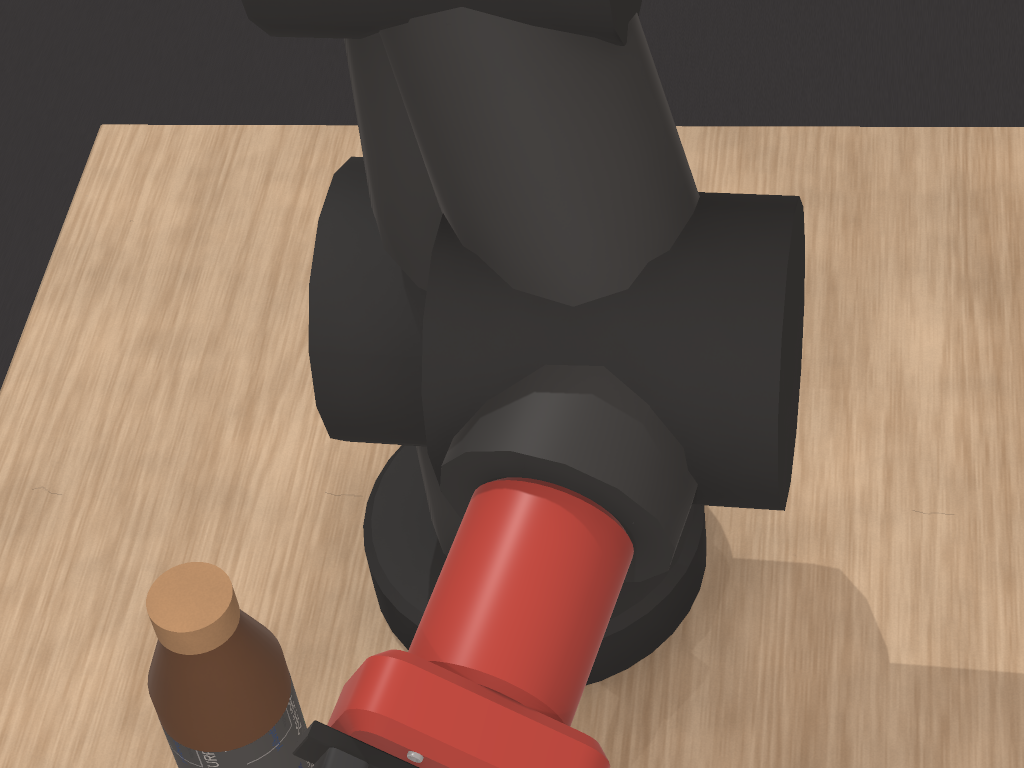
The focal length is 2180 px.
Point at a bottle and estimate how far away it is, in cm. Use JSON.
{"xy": [219, 676], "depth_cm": 75.1}
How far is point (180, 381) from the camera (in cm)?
101.6
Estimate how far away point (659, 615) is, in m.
0.868
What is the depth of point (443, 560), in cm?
88.3
